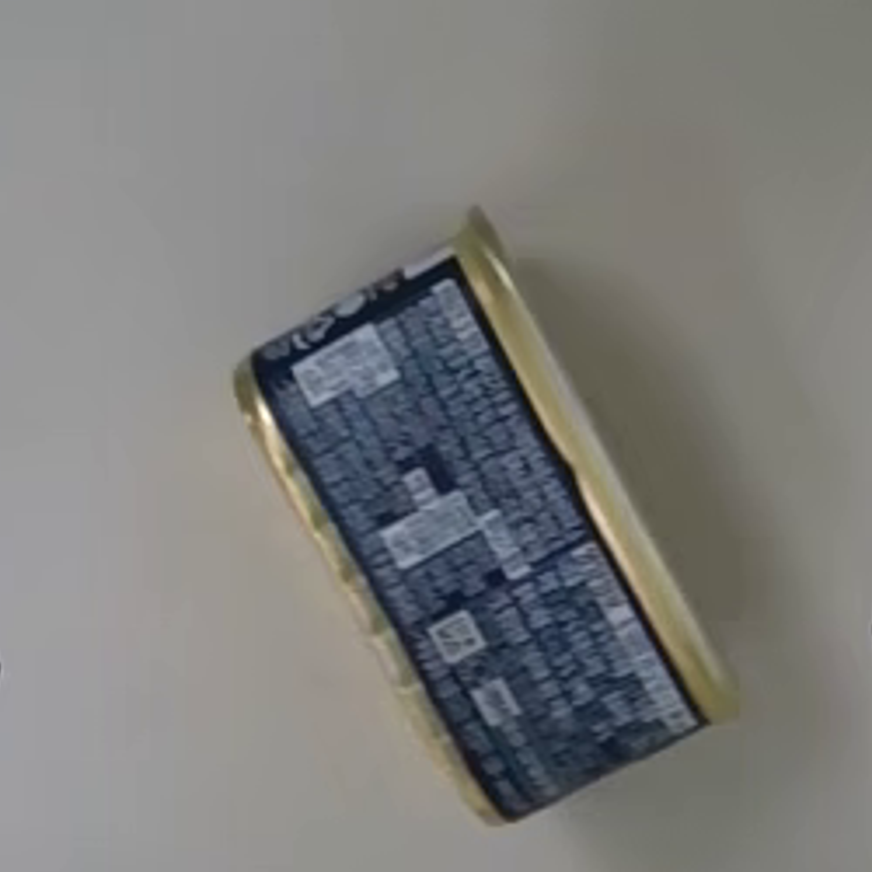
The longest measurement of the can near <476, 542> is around 91 mm.
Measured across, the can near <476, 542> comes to 49 mm.
